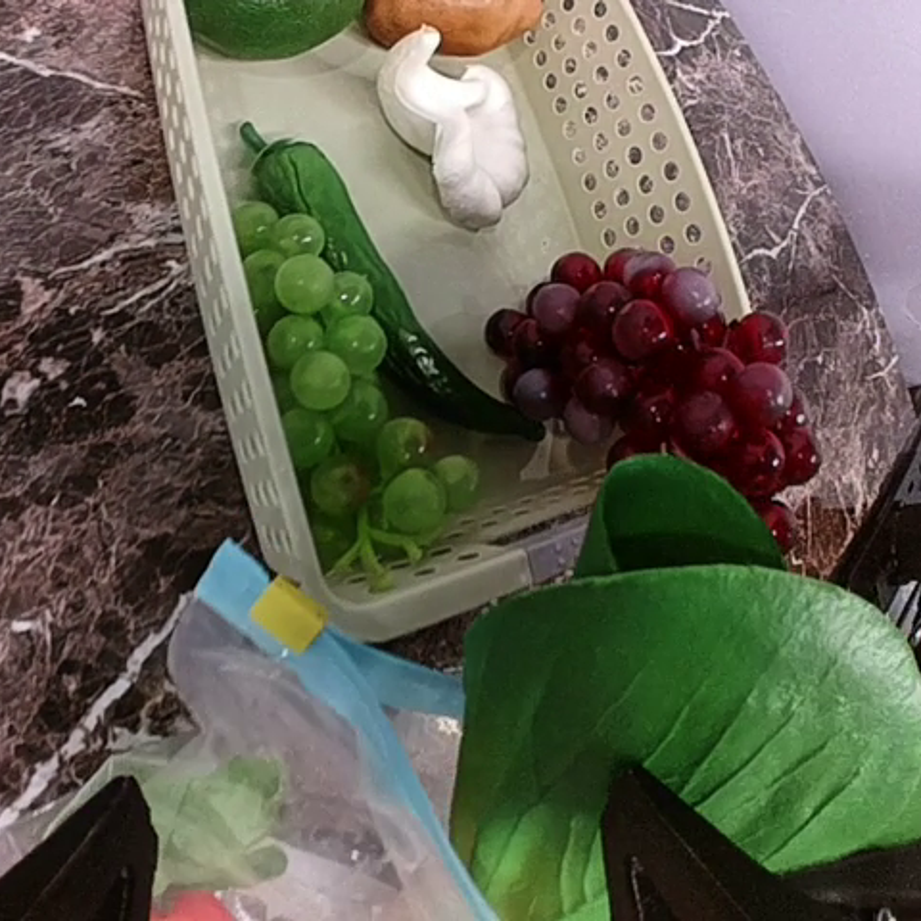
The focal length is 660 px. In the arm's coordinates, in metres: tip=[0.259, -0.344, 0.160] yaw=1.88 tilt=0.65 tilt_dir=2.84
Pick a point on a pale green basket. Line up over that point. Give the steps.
Pale green basket: at (618, 177)
Where the gripper would land: (216, 654)
Gap right in the image ≈ 0.173 m
Gap up in the image ≈ 0.202 m
Image right, in the arm's axes = (cos(yaw), sin(yaw)) = (cos(1.88), sin(1.88)) = (-0.304, 0.953)
Image up, in the arm's axes = (-sin(yaw), cos(yaw)) = (-0.953, -0.304)
Move = gap right * image right + gap up * image up = 0.173 * (-0.304, 0.953) + 0.202 * (-0.953, -0.304) = (-0.245, 0.103) m
New position = tip + move = (0.259, -0.344) + (-0.245, 0.103) = (0.014, -0.241) m
Length of the move = sqrt((-0.245)^2 + 0.103^2) = 0.266 m
Lined up before the move (within 0.02 m)? 0.266 >= 0.02, so no
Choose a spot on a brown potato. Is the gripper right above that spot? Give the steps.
Brown potato: at (472, 27)
Where the gripper would land: (216, 654)
Gap right in the image ≈ 0.099 m
Gap up in the image ≈ 0.264 m
Image right, in the arm's axes = (cos(yaw), sin(yaw)) = (cos(1.88), sin(1.88)) = (-0.304, 0.953)
Image up, in the arm's axes = (-sin(yaw), cos(yaw)) = (-0.953, -0.304)
Move = gap right * image right + gap up * image up = 0.099 * (-0.304, 0.953) + 0.264 * (-0.953, -0.304) = (-0.282, 0.014) m
New position = tip + move = (0.259, -0.344) + (-0.282, 0.014) = (-0.023, -0.330) m
Length of the move = sqrt((-0.282)^2 + 0.014^2) = 0.282 m
Lined up (within 0.02 m)? 0.282 >= 0.02, so no
